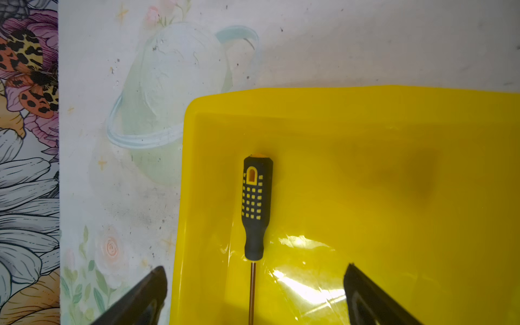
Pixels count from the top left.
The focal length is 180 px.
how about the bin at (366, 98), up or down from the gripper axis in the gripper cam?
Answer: up
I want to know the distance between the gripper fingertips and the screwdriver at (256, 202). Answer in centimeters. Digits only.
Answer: 6.7
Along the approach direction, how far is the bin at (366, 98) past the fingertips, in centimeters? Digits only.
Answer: 4.4
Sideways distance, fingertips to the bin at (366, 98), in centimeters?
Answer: right 6.0
